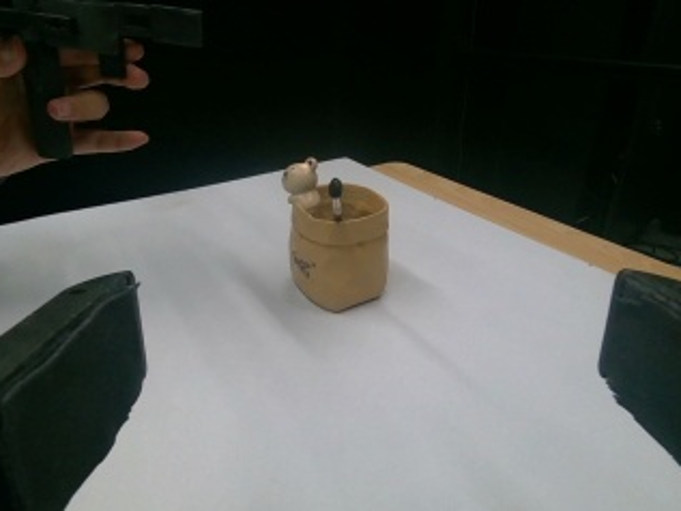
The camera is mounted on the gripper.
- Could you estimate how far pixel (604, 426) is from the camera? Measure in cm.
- 26.1 centimetres
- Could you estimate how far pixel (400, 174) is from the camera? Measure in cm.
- 69.7 centimetres
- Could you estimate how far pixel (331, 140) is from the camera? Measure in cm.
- 132.4 centimetres
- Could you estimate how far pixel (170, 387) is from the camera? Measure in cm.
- 28.7 centimetres
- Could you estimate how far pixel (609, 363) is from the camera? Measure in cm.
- 8.1 centimetres
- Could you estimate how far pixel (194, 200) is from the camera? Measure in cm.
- 56.3 centimetres
